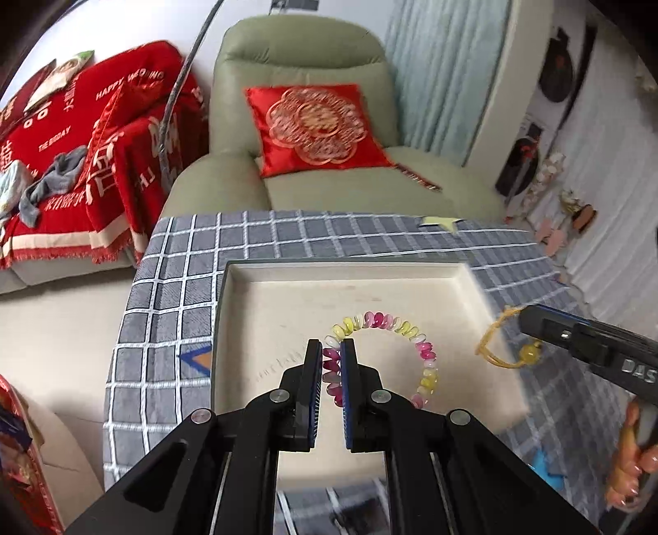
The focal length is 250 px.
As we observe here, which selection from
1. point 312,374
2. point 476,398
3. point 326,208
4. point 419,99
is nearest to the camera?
point 312,374

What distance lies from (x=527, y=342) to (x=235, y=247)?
41.4 cm

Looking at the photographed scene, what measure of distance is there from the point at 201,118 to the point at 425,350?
1.311 meters

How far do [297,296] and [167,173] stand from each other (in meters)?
0.530

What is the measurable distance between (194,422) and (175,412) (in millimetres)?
159

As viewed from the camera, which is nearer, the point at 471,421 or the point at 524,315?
the point at 471,421

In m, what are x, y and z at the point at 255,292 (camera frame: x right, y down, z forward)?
(-0.081, 0.012, 0.259)

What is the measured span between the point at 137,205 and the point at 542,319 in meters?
0.817

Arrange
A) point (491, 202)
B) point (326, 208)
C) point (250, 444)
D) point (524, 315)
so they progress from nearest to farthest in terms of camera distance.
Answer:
1. point (250, 444)
2. point (524, 315)
3. point (326, 208)
4. point (491, 202)

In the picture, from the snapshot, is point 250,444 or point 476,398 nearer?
point 250,444

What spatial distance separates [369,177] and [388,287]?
48.4 cm

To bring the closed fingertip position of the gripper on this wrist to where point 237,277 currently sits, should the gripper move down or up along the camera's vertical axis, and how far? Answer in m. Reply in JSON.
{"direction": "up", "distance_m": 0.038}

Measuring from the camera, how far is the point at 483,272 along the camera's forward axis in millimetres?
344

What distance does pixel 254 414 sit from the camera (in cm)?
6.9

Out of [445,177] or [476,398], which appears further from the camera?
[445,177]

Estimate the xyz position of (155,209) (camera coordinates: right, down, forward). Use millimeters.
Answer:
(-495, -202, 565)

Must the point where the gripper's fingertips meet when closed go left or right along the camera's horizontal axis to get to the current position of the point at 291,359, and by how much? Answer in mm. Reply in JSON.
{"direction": "left", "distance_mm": 36}

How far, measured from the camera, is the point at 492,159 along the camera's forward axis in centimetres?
89.1

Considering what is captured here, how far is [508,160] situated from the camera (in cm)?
113.5

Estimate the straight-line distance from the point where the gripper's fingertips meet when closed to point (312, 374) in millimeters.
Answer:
39

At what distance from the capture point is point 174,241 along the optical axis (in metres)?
0.295

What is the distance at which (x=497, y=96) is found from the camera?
635mm

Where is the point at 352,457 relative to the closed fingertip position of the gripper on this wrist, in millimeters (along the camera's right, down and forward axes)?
(17, 107, 38)

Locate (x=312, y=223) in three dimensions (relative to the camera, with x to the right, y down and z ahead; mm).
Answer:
(-28, -82, 353)

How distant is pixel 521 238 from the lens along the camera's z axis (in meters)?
0.443

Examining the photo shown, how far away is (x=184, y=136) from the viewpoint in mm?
823

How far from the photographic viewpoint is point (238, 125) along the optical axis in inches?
28.16
